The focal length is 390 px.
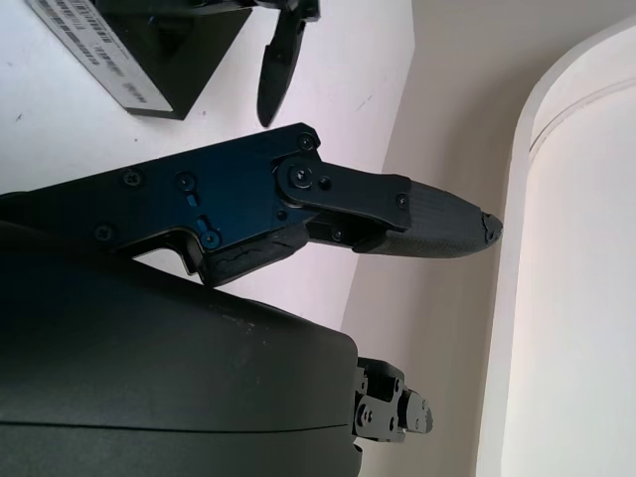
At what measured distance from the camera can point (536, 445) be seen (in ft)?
2.166

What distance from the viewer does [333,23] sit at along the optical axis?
472 mm

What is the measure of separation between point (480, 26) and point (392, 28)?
0.625 m

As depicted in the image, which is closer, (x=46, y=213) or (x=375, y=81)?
(x=46, y=213)

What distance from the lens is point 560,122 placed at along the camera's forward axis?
1.033 metres

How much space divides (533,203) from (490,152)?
0.196 m

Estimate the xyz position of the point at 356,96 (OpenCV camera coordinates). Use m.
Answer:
(0.045, -0.217, 0.593)

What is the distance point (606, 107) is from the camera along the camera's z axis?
3.337 feet

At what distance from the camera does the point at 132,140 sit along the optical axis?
22.5cm

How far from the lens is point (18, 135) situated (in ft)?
0.557

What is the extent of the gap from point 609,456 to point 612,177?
61.5 centimetres

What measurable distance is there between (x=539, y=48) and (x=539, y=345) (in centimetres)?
84.6

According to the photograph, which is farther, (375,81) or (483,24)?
(483,24)

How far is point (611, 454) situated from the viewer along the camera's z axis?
62.7cm

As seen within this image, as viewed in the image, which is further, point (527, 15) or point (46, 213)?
point (527, 15)

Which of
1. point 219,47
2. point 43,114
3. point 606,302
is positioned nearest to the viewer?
point 43,114

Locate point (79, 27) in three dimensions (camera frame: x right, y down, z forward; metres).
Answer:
(-0.109, -0.094, 0.171)

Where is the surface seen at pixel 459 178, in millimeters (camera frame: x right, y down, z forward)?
(357, -164, 1046)

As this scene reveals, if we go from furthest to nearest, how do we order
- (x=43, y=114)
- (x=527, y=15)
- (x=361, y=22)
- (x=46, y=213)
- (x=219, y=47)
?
(x=527, y=15)
(x=361, y=22)
(x=219, y=47)
(x=43, y=114)
(x=46, y=213)

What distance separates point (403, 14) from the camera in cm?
79.5

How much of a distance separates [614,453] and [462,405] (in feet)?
0.777

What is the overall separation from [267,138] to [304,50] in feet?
1.216

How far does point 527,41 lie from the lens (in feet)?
3.659
